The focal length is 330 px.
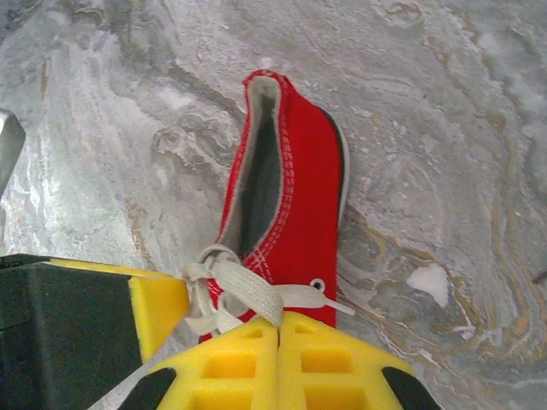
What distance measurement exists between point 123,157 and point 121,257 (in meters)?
0.084

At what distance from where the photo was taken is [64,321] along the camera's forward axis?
118mm

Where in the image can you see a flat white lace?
(249, 291)

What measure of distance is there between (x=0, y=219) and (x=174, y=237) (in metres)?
0.231

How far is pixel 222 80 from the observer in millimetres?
252

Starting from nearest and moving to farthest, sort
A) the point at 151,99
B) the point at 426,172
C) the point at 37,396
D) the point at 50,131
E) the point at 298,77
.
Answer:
the point at 37,396 < the point at 426,172 < the point at 298,77 < the point at 151,99 < the point at 50,131

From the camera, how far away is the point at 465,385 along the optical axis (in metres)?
0.161

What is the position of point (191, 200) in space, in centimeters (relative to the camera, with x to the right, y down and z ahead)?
(-6.1, -0.4, 24.6)

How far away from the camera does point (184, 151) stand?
0.256 metres

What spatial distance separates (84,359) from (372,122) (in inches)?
7.26

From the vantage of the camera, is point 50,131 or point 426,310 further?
point 50,131

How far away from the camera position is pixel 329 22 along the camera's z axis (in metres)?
0.223

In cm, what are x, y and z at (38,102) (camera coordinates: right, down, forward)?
(-24.8, -10.9, 34.8)

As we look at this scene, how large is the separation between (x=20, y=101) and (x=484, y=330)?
1.526 feet

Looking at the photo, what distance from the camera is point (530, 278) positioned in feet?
0.516

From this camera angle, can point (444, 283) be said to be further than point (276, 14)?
No

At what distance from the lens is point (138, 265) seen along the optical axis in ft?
0.844

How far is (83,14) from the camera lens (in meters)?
0.340
